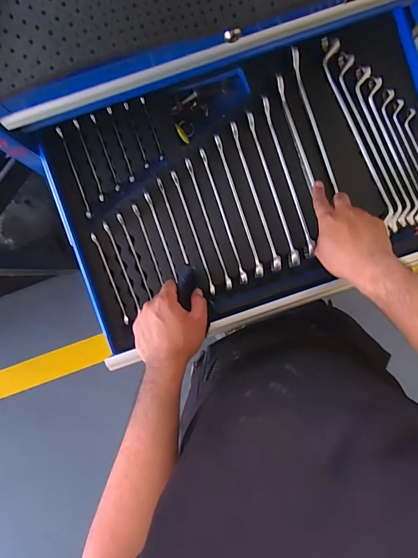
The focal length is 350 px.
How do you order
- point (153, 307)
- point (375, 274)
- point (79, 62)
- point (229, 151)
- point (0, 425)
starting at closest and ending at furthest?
point (79, 62), point (375, 274), point (153, 307), point (229, 151), point (0, 425)

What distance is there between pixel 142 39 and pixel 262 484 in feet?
1.399

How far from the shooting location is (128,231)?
0.539m

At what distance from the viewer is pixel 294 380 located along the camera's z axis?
356 millimetres

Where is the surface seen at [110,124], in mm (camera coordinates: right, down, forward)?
(-152, -239, 539)

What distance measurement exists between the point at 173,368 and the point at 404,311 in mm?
280

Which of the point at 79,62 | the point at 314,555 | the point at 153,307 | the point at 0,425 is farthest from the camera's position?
the point at 0,425

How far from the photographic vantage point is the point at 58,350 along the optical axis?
4.778 ft

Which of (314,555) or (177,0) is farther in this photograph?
(177,0)

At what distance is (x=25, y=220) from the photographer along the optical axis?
50.86 inches

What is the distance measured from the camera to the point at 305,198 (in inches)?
21.20

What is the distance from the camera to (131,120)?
0.539 metres

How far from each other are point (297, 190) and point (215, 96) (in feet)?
0.664

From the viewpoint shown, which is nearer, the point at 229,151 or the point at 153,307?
the point at 153,307

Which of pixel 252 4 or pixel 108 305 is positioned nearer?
pixel 252 4

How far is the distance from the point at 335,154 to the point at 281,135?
0.087 m

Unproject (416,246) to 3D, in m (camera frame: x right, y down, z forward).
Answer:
(0.340, -0.054, 0.570)

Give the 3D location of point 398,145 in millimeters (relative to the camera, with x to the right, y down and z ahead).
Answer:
(301, -211, 552)

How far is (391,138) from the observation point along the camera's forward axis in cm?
54.9

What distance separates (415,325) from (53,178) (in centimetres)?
52.5

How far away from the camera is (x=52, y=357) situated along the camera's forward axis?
1440 mm

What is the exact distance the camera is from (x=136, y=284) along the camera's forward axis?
0.542m

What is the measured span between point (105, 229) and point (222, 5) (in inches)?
12.65
